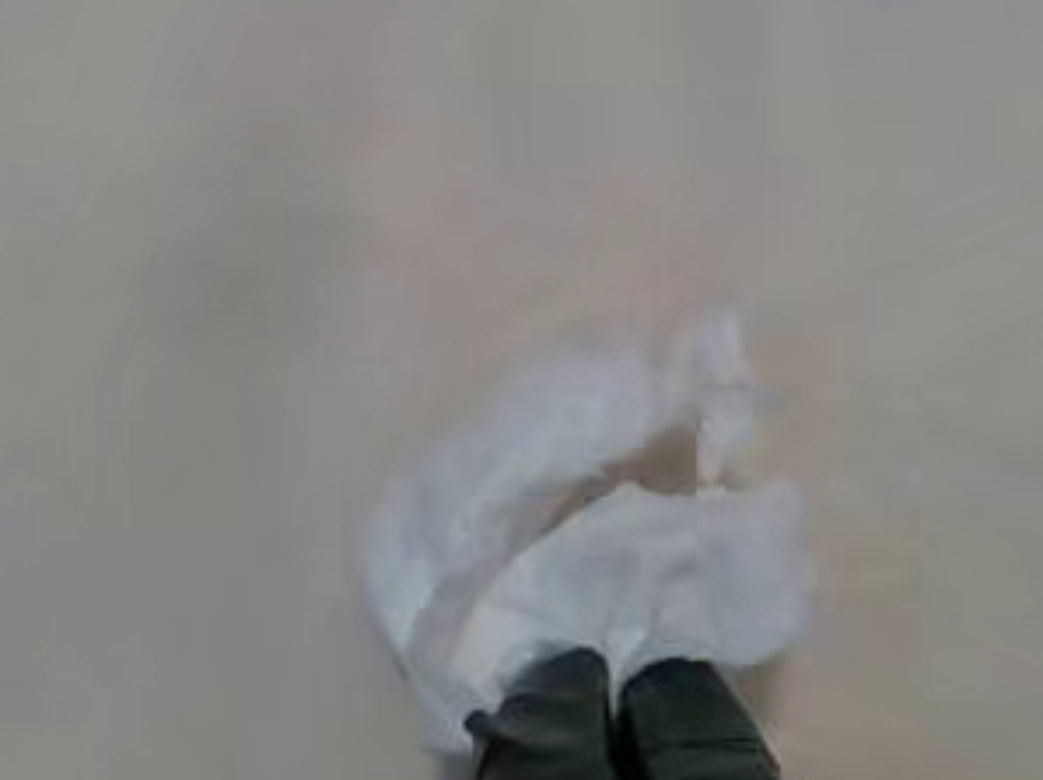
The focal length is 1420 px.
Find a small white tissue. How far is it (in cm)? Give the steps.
Location: (484, 585)
Opposite edges: (367, 594), (730, 487)
Apparent size = √((730 - 367)² + (594 - 487)²) = 378 px
True size ≈ 3.0 cm
Distance = focal length × true size / apparent size = 1420 × 3.0 / 378 = 11.3 cm
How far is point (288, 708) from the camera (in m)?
0.12
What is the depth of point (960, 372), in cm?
13.0
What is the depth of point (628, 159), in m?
0.16
